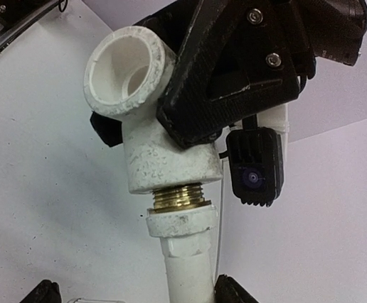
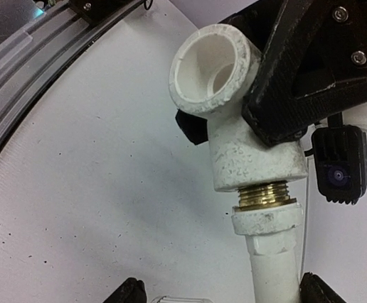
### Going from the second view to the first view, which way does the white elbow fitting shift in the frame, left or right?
Left.

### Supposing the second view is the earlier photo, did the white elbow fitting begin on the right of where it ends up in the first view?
Yes.

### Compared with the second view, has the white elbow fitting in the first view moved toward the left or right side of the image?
Left.

